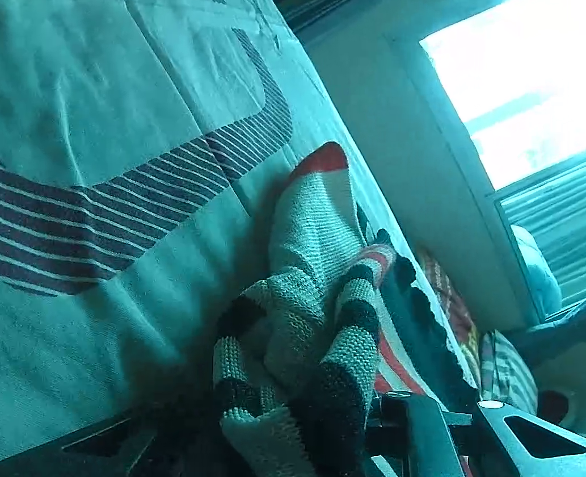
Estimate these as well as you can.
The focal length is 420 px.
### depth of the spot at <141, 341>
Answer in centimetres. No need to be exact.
about 11 centimetres

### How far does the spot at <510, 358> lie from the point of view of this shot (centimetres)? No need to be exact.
about 167 centimetres

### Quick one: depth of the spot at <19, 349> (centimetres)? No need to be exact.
about 8 centimetres

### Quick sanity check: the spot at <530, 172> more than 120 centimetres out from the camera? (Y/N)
Y

